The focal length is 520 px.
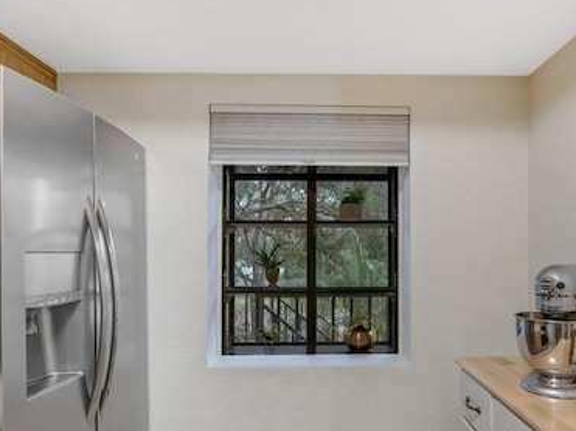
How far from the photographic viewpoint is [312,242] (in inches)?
105

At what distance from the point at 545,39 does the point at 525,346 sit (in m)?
1.20

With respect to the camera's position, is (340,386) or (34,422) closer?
(34,422)

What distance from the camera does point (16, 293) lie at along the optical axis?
52.6 inches

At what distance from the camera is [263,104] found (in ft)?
7.92

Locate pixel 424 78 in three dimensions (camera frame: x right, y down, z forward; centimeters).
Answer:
(63, -62, 240)

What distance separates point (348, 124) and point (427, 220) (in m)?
0.57

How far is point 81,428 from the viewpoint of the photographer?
1.59 metres

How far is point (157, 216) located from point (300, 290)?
80 cm

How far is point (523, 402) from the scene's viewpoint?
4.35 feet

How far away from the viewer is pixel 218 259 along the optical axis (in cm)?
251

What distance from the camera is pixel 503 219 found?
7.69 feet

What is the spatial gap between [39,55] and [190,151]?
68 cm

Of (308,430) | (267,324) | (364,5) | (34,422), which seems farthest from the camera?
(267,324)

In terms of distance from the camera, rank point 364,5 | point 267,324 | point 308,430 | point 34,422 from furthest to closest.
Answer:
1. point 267,324
2. point 308,430
3. point 364,5
4. point 34,422

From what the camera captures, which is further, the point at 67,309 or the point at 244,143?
the point at 244,143

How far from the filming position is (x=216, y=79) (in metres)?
2.44

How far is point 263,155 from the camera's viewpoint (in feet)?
7.93

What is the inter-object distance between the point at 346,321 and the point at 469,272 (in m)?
0.70

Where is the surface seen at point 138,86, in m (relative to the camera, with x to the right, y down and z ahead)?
(-0.65, -0.56, 2.44)

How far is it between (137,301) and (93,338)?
51 centimetres

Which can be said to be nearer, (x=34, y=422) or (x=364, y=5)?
(x=34, y=422)

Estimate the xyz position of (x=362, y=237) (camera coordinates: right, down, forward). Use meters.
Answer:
(0.39, 0.12, 2.69)
